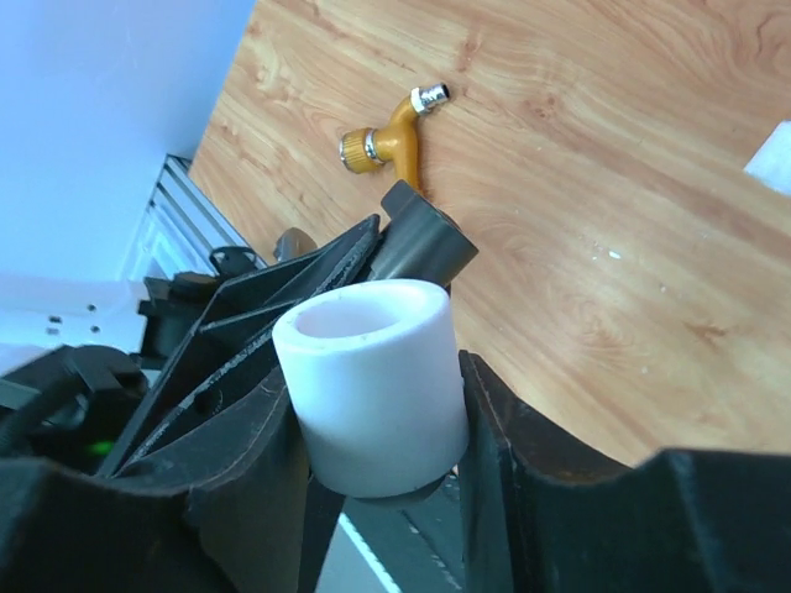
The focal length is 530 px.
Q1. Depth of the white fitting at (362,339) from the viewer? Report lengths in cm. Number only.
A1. 9

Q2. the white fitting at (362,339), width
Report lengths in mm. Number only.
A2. 33

